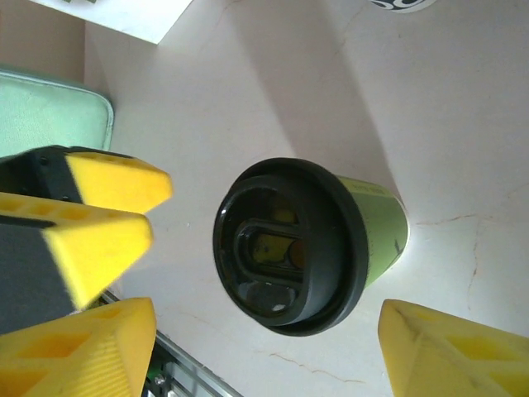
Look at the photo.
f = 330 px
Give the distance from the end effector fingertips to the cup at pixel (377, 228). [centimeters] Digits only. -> 9.6
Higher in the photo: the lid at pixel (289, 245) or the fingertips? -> the lid at pixel (289, 245)
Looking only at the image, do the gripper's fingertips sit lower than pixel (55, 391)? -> no
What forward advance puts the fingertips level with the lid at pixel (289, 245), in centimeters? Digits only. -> 5.2
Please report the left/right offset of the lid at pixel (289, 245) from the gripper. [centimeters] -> right 1.0
